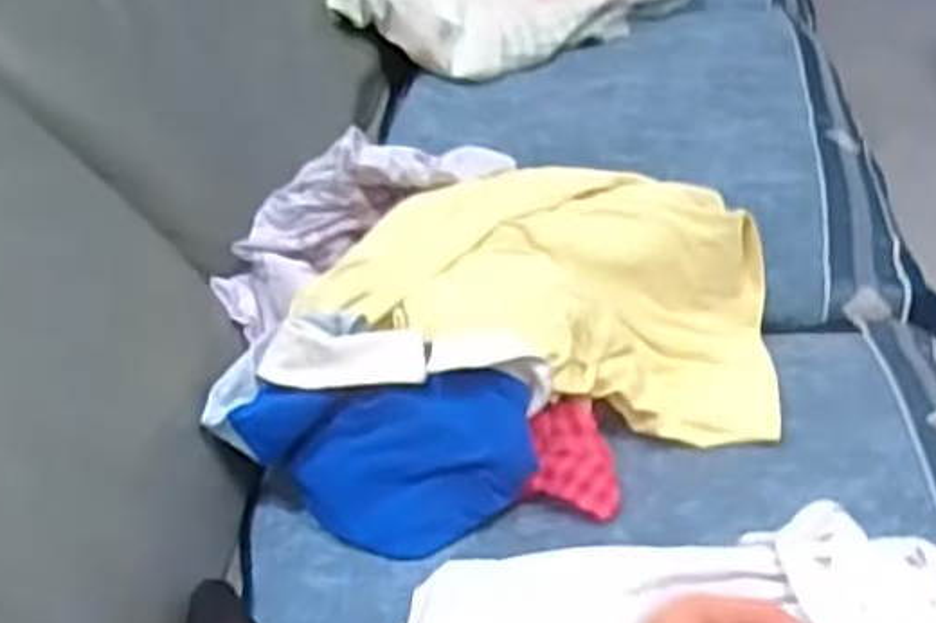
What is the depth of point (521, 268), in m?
0.821
